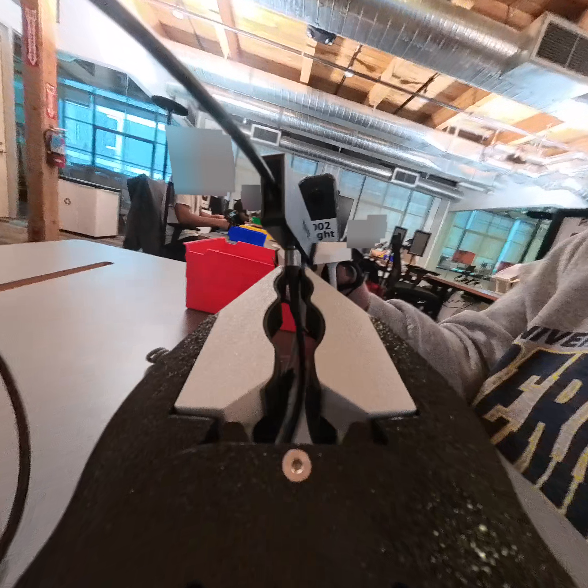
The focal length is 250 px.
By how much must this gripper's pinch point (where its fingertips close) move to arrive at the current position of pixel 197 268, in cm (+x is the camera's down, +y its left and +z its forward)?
(-2.3, 14.5, 21.7)

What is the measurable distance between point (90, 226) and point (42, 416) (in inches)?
181.41

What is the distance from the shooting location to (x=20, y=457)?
0.142 m

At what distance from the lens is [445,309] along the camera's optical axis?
10.457 ft

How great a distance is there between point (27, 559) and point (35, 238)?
12.779 ft

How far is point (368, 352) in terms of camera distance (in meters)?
0.080

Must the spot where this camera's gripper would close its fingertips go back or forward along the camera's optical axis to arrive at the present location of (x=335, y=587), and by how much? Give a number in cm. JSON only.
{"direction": "back", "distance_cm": 11.6}

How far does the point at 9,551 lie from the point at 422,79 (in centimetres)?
530.2

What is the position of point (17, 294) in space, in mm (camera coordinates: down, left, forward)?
(1, 349, 312)

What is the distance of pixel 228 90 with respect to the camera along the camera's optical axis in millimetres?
4531

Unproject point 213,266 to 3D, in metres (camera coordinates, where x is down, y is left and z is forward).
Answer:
(-0.040, 0.119, 0.365)

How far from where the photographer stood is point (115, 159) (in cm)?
470.4

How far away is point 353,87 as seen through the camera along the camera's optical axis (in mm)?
4409

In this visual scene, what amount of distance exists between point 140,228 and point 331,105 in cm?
389.8

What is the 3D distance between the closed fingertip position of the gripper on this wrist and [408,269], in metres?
3.145

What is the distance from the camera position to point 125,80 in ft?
13.180

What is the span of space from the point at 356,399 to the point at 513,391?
0.320 meters

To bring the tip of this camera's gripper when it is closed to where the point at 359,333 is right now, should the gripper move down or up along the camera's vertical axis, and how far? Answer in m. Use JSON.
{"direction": "down", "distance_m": 0.029}

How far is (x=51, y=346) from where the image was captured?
236 millimetres

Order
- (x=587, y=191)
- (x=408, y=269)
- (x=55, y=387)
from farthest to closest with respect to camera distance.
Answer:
(x=587, y=191), (x=408, y=269), (x=55, y=387)

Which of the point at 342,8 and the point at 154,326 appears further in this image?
the point at 342,8

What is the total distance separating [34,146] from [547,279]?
3.990 meters

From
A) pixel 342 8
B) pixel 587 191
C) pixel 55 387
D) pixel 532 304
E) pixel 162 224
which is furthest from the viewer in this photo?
pixel 587 191

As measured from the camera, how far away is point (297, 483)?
47 mm

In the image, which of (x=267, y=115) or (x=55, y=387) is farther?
(x=267, y=115)

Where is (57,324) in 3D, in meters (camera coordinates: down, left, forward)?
(0.034, 0.260, 0.271)

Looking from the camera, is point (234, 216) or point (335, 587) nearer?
point (335, 587)
